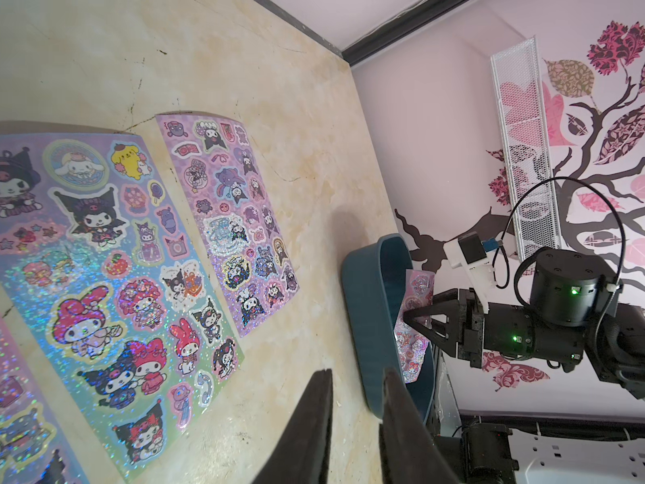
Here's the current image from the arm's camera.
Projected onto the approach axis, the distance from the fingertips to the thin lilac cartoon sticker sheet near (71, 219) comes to 65 mm.
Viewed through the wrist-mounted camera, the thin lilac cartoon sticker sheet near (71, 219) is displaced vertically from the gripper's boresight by 31 mm up.
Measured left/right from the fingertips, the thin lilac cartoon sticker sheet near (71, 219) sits 145 mm to the left.
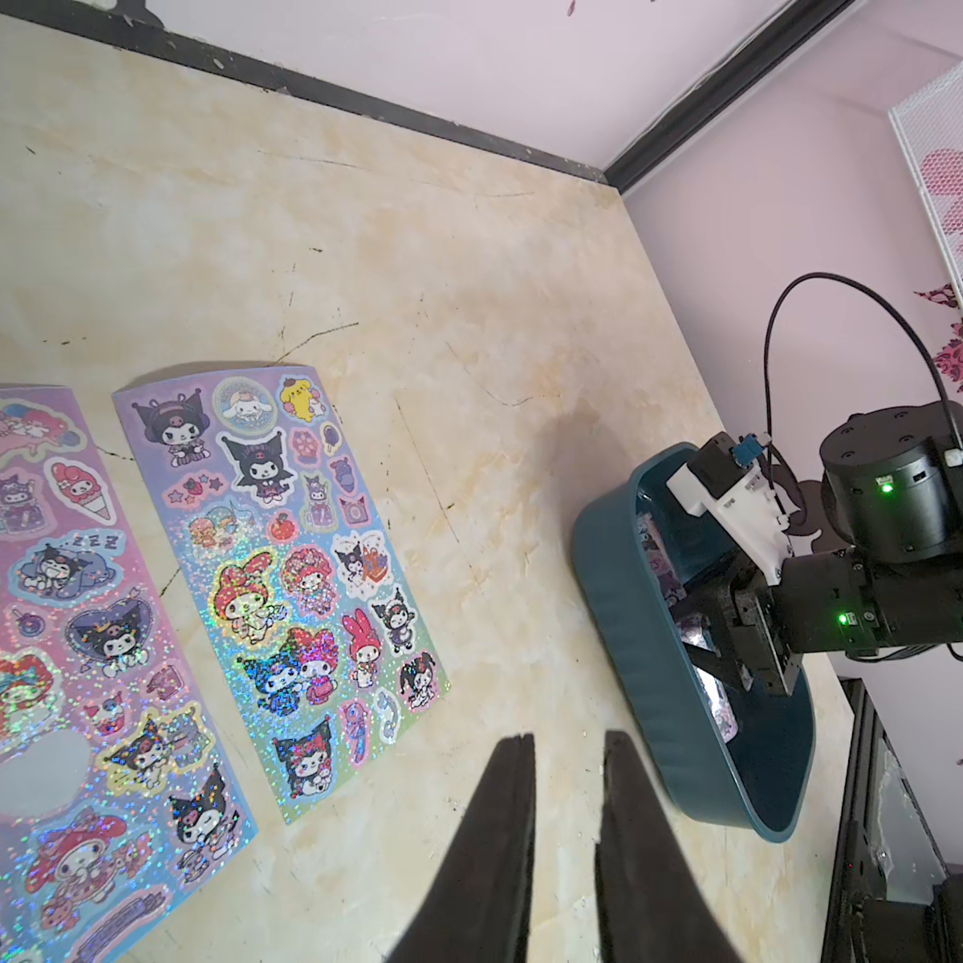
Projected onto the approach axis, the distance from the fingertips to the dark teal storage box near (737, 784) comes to 143 mm.
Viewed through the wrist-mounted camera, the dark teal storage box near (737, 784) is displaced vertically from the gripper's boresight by 217 mm down.
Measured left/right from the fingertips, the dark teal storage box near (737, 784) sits 107 mm to the right.
